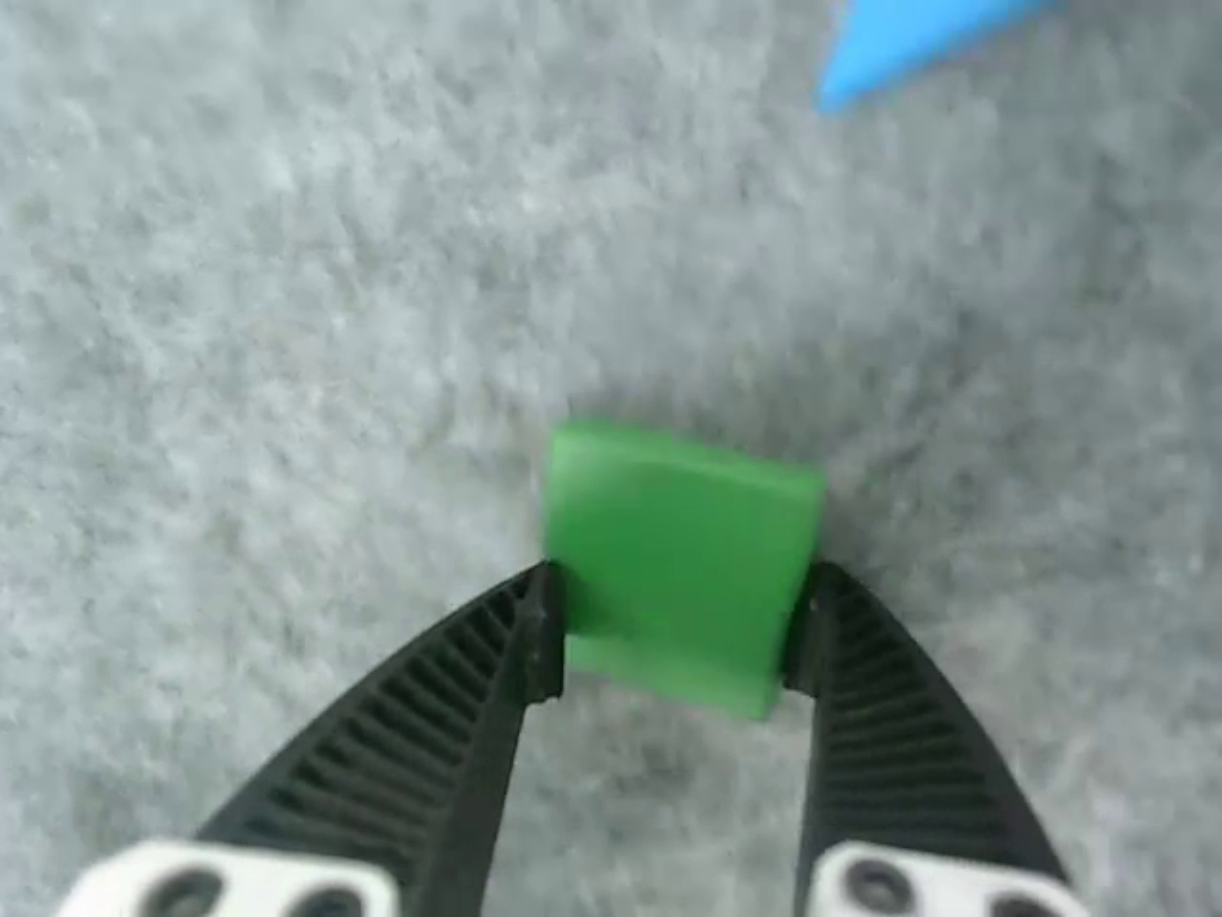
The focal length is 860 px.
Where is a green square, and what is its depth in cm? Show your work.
Position in the image: (678, 533)
Endpoints: (543, 545), (802, 593)
Apparent size = sqrt((802 - 543)**2 + (593 - 545)**2) = 263 px
Actual size ~ 3.5 cm
Depth = focal length * actual size / apparent size = 860 * 3.5 / 263 = 11.4 cm
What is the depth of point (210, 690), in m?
0.139
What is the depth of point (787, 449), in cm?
11.2
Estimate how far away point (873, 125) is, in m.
0.102
